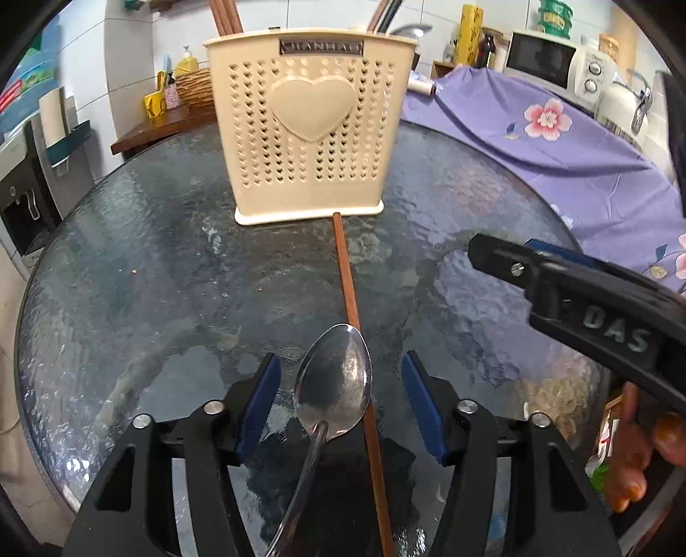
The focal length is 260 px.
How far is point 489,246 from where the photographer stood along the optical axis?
10.7 centimetres

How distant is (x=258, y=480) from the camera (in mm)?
96

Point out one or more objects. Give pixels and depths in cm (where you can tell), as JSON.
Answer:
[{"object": "microwave", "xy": [553, 60]}, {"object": "round glass table", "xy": [150, 279]}, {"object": "cream perforated utensil holder", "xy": [309, 129], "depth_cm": 15.7}, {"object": "steel spoon", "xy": [335, 386], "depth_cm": 12.8}, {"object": "brown chopstick", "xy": [350, 300], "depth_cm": 16.3}]

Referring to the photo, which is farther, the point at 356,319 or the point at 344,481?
the point at 356,319

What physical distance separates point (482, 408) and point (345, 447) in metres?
0.071

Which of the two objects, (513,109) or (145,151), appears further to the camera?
(513,109)

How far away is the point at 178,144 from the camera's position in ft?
1.234

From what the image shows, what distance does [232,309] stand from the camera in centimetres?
15.7

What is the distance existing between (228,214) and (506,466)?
287 millimetres

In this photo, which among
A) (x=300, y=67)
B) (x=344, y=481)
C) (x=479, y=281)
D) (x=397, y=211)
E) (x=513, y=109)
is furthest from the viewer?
(x=513, y=109)

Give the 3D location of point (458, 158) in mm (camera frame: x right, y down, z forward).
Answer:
(193, -216, 371)

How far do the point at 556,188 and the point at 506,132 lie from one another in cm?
24.3

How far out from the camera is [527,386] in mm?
132

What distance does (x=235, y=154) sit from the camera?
0.526 feet

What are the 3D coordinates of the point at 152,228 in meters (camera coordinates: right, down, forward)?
(-0.189, -0.060, 0.208)

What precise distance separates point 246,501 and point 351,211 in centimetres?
22.2

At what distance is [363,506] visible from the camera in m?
0.091

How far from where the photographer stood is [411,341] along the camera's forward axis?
152 mm
